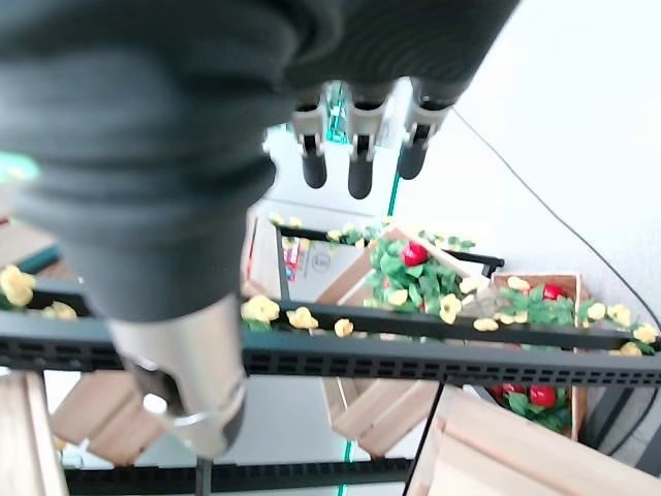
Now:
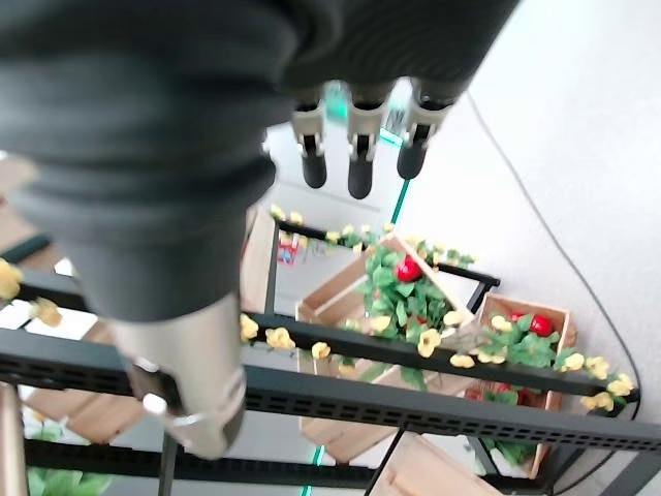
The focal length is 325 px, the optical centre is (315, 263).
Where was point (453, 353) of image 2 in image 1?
[475, 319]
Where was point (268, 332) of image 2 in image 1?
[289, 313]
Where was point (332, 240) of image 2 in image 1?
[333, 238]
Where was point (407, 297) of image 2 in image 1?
[418, 277]
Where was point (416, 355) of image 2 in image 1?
[439, 324]
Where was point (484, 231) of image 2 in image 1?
[480, 217]
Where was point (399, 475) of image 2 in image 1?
[449, 424]
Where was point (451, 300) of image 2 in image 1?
[463, 270]
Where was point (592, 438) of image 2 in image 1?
[632, 375]
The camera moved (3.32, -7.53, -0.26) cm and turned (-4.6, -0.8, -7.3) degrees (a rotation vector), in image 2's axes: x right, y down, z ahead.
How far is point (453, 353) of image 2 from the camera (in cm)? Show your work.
In image 1: (475, 319)
Lens distortion: small
Without the rotation = (475, 319) rotated by (4.6, 0.8, 7.3) degrees = (472, 313)
Parallax in y = 313 - 353 = -40 px
Pixels from centre = 313 - 263 = 50 px
Depth = (focal length * move down - pixels from centre * move ahead) / parallax = (325 * (-7.53) - 50 * (-0.26)) / (-40) = (-2447.25 - (-13)) / (-40) = -2434.25 / (-40) = 60.9 cm
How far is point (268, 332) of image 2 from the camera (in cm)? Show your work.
In image 1: (289, 313)
Lens distortion: small
Without the rotation = (289, 313) rotated by (4.6, 0.8, 7.3) degrees = (289, 283)
Parallax in y = 283 - 332 = -49 px
Pixels from centre = 283 - 263 = 20 px
Depth = (focal length * move down - pixels from centre * move ahead) / parallax = (325 * (-7.53) - 20 * (-0.26)) / (-49) = (-2447.25 - (-5.2)) / (-49) = -2442.05 / (-49) = 49.8 cm
